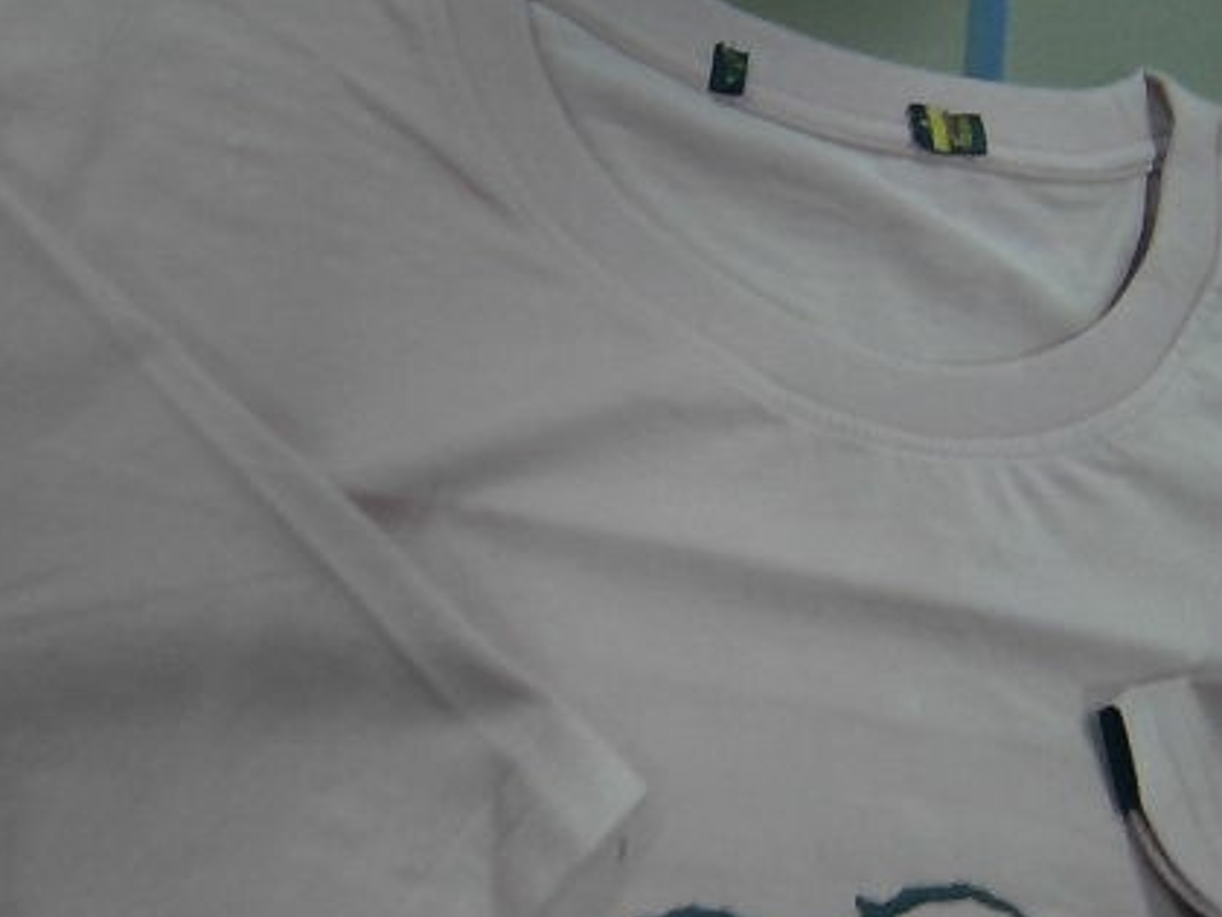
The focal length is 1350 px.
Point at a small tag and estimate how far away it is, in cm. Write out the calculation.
Position in the image: (944, 132)
Endpoints: (912, 127), (985, 134)
Size in the image = sqrt((985 - 912)^2 + (134 - 127)^2) = 73 px
Physical size: about 1.6 cm
Depth = focal length * physical size / size in the image = 1350 * 1.6 / 73 = 29.6 cm
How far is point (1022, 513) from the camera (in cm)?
27.3
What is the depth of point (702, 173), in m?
0.275
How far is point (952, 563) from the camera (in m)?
0.265
